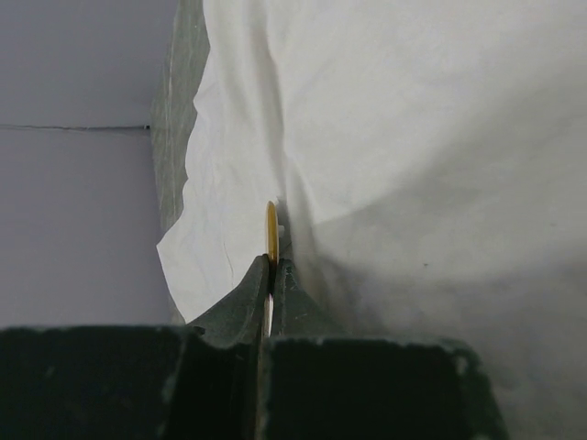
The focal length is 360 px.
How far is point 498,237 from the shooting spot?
79 millimetres

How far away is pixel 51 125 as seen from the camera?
1.494 feet

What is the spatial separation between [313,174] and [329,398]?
0.119m

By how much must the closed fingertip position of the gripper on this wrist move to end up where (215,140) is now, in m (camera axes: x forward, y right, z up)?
(0.083, -0.044, 0.071)

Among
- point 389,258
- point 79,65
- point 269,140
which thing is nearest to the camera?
point 389,258

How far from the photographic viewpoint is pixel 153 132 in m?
0.451

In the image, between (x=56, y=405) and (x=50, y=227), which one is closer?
(x=56, y=405)

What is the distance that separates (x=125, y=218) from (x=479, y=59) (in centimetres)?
47.2

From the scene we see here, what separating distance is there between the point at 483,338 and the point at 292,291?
0.163ft

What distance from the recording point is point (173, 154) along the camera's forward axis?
14.16 inches

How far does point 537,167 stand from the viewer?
0.072 m

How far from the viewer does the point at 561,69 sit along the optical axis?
6.7 centimetres

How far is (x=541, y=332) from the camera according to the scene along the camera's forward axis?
7.3 cm

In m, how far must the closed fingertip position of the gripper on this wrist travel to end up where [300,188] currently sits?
0.034

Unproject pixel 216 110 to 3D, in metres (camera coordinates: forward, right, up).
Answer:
(0.225, -0.047, 0.070)

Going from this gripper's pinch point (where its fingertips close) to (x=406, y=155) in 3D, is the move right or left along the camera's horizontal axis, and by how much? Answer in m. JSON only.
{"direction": "right", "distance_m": 0.038}

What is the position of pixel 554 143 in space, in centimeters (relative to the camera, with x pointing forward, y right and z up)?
(6.9, 5.1, 1.5)

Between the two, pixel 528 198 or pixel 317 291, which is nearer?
pixel 528 198

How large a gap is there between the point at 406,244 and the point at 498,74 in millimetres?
48

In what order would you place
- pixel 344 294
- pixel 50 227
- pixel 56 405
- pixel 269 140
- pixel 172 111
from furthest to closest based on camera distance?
pixel 50 227
pixel 172 111
pixel 269 140
pixel 344 294
pixel 56 405

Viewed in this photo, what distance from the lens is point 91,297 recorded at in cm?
43.1

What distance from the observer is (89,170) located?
0.465 meters

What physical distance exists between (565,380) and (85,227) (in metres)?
0.491

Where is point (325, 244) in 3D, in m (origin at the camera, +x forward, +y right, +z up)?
(0.139, 0.013, -0.008)

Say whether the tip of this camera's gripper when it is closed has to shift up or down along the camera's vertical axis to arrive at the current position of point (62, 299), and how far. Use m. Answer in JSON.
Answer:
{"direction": "down", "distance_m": 0.073}

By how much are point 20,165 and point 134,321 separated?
0.769 ft
